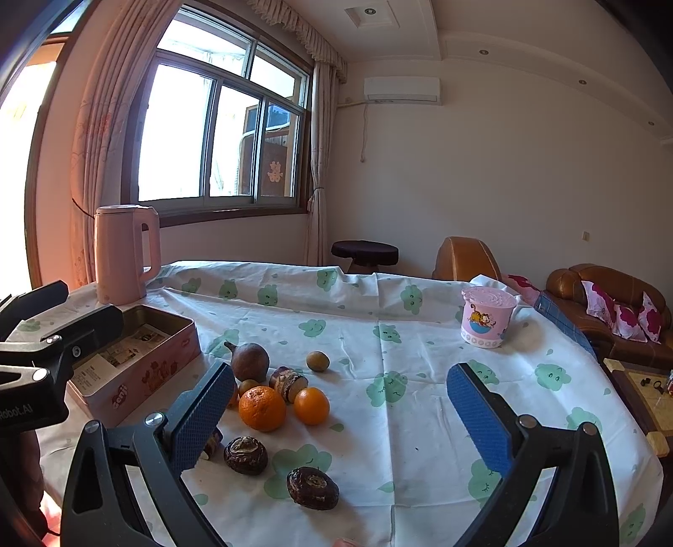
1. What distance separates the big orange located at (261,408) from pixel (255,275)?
approximately 36.4 centimetres
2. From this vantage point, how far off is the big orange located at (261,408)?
approximately 20.6 centimetres
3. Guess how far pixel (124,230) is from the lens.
approximately 39.7 centimetres
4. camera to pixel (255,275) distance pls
approximately 52.7 centimetres
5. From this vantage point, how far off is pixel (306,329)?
approximately 42.3 centimetres
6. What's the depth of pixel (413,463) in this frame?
approximately 18.5 centimetres
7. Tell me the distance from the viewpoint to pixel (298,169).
approximately 225.8 centimetres
